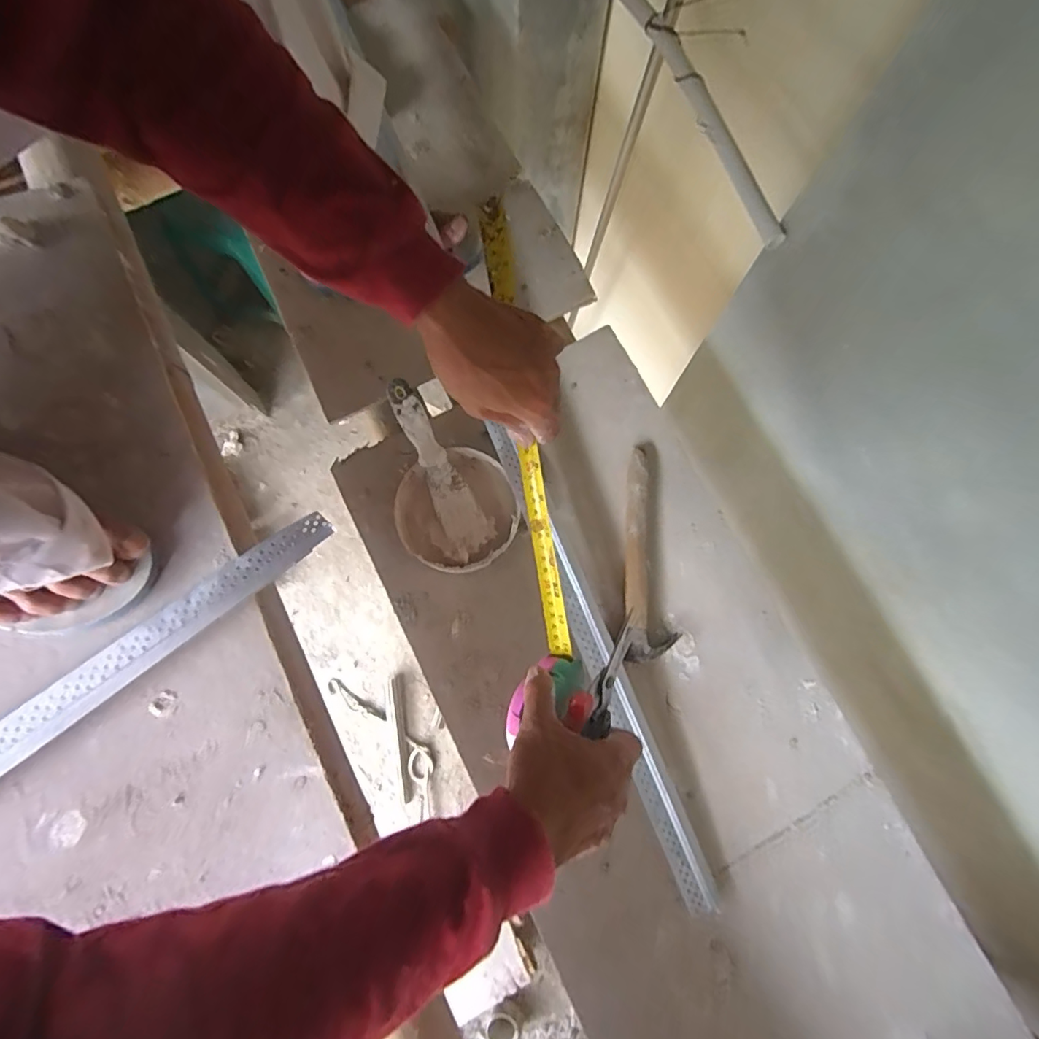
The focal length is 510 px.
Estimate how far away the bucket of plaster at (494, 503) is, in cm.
60.5
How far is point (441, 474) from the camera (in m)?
0.578
